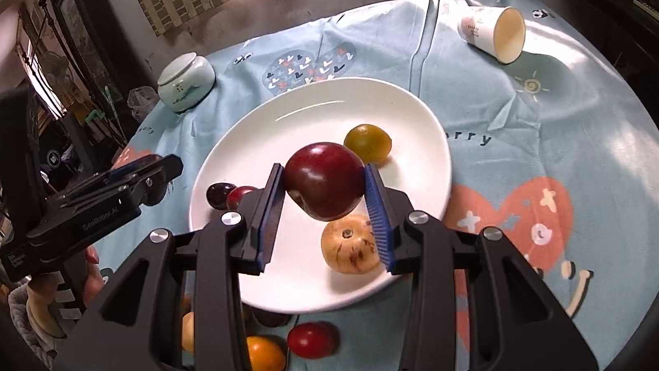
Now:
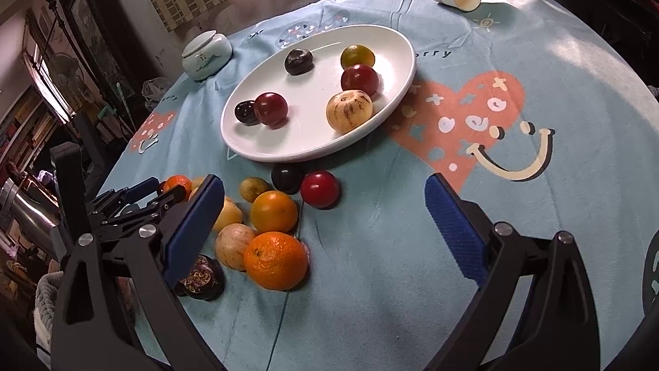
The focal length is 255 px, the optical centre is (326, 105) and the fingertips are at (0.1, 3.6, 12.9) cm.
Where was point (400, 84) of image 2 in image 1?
[430, 197]
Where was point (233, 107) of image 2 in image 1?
[204, 189]
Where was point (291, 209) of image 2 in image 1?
[278, 363]
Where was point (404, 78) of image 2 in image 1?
[434, 189]
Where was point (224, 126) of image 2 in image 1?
[193, 214]
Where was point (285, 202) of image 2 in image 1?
[271, 358]
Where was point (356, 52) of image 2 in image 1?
[366, 138]
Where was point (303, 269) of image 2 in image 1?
out of view
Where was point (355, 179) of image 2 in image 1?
[356, 330]
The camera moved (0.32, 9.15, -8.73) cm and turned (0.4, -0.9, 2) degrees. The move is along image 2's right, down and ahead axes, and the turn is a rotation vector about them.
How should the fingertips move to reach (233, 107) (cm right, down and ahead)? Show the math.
Match in image 1: (204, 189)
Lens distortion: too large to triangulate
Depth by eye ≈ 34.1 cm
Right of the camera ≈ -13.0 cm
Down from the camera ≈ 0.2 cm
From the fingertips = (right, down, depth) − fingertips = (-13.0, 0.2, 34.1) − (0.1, 3.6, 12.9) = (-13.1, -3.4, 21.2) cm
Between the fingers? no
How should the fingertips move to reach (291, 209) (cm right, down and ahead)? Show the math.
Match in image 1: (278, 363)
Lens distortion: too large to triangulate
Depth by eye ≈ 19.1 cm
Right of the camera ≈ -2.8 cm
Down from the camera ≈ 8.3 cm
From the fingertips = (right, down, depth) − fingertips = (-2.8, 8.3, 19.1) − (0.1, 3.6, 12.9) = (-2.9, 4.7, 6.2) cm
Between the fingers? no
